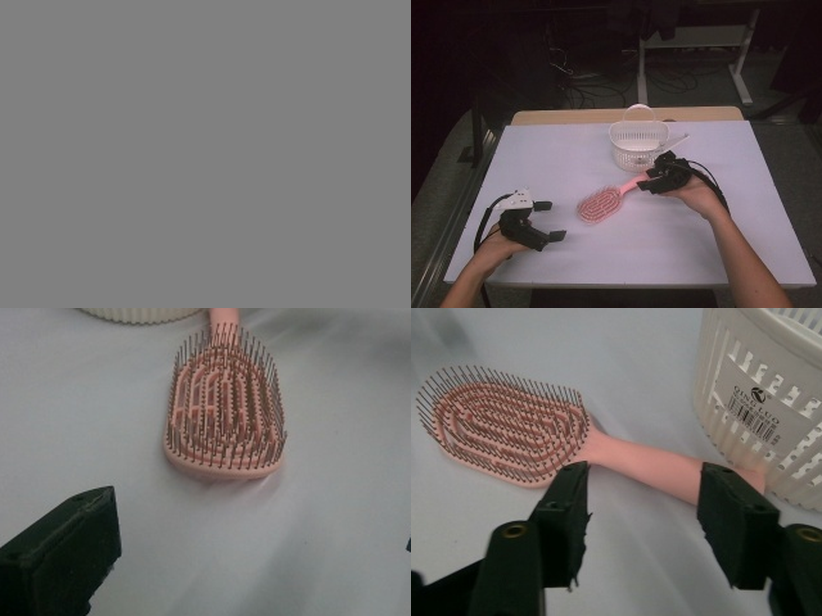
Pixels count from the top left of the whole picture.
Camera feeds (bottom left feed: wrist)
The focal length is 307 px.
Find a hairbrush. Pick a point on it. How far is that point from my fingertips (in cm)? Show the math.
Where the fingertips would meet: pixel (268, 495), depth: about 11.2 cm
Hairbrush: pixel (226, 407), depth: about 19.8 cm
Forward = object depth - fingertip depth = 19.8 - 11.2 = 8.6 cm
Right of the fingertips: about -1.8 cm
Down from the fingertips: about -5.1 cm
Distance = sqrt(forward^2 + right^2 + down^2) = sqrt(8.6^2 + (-1.8)^2 + (-5.1)^2) = 10.2 cm
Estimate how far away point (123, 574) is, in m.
0.135
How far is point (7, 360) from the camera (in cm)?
21.3
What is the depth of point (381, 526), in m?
0.174
